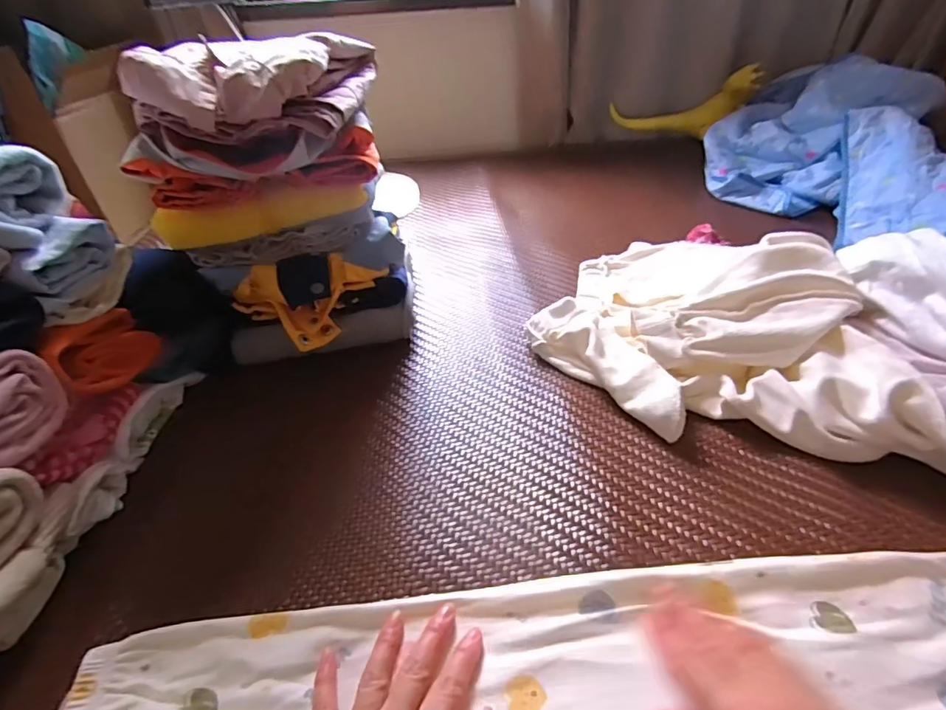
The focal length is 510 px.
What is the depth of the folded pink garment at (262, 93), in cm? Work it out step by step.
Edge pixels: (121, 90), (375, 72)
Physical size ≈ 26.8 cm
Apparent size = √((375 - 121)² + (90 - 72)²) = 255 px
Depth = focal length · physical size / apparent size = 510 · 26.8 / 255 = 53.6 cm
